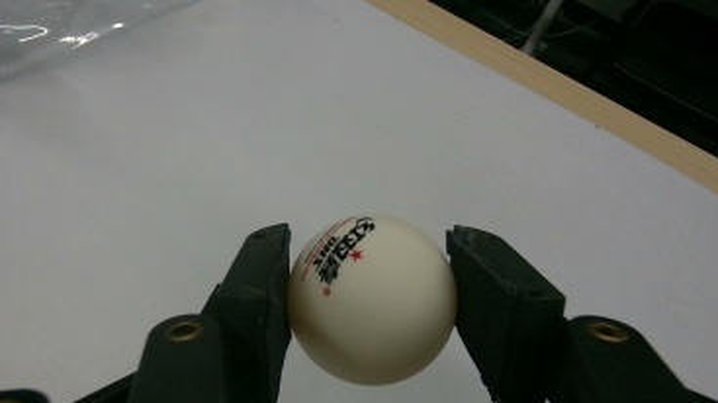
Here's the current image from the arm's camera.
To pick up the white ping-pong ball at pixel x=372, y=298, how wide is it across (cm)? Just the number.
3.7

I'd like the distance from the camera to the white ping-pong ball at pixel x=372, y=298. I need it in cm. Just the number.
8.4

